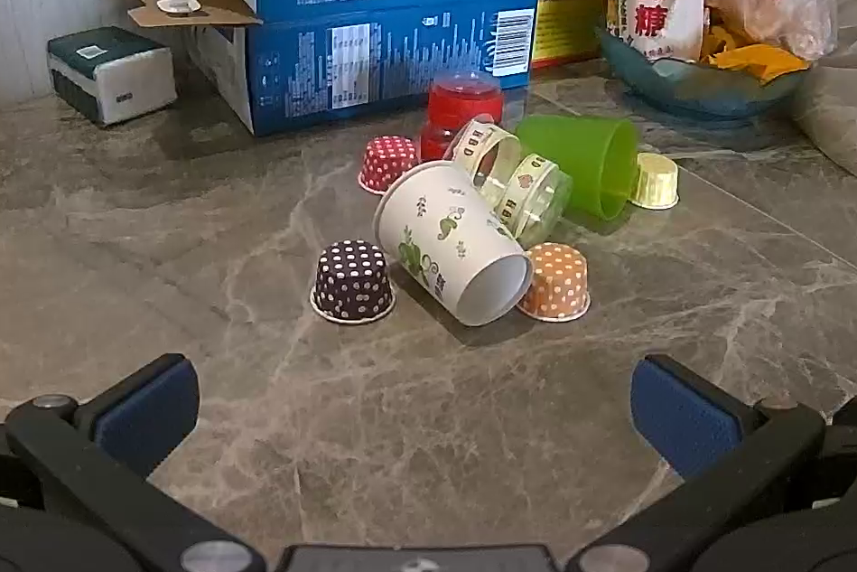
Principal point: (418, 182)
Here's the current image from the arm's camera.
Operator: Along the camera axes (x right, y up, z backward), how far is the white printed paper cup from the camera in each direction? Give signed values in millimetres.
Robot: (22, -20, -359)
